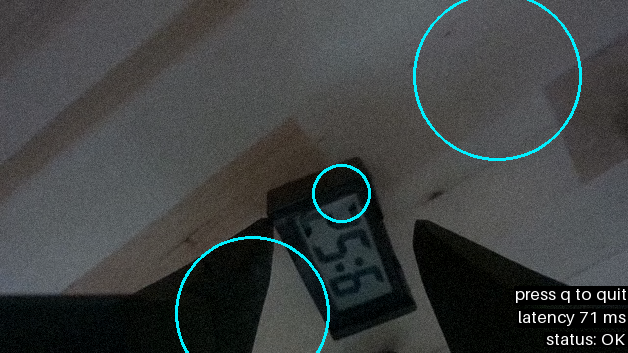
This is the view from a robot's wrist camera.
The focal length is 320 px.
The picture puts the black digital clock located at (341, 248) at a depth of 4.1 in.
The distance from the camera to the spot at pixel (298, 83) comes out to 3.9 in.
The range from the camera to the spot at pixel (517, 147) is 4.6 in.
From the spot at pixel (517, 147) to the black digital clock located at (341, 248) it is 2.9 in.
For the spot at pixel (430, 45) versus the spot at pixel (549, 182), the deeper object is the spot at pixel (549, 182).
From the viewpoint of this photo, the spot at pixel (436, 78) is 4.1 in away.
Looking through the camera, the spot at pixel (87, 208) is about 4.3 in away.
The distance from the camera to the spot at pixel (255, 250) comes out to 3.2 in.
